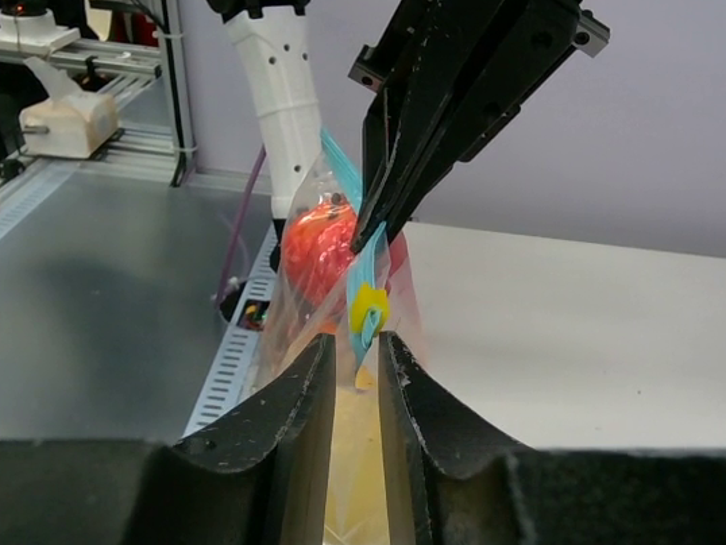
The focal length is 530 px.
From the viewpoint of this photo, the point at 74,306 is 613 mm away.
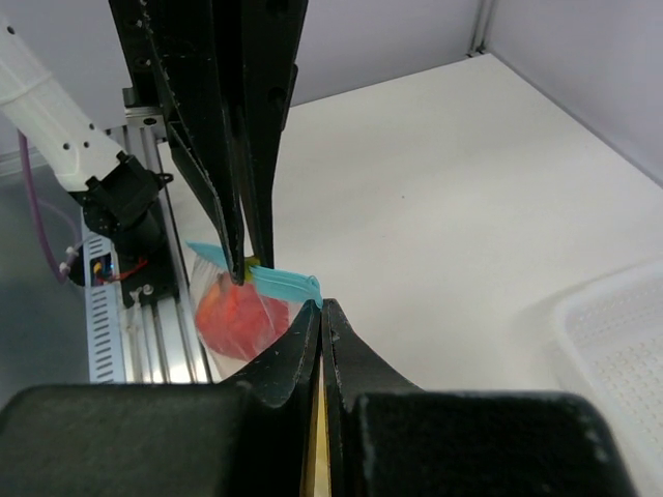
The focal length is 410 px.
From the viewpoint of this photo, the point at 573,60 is 708 mm away.
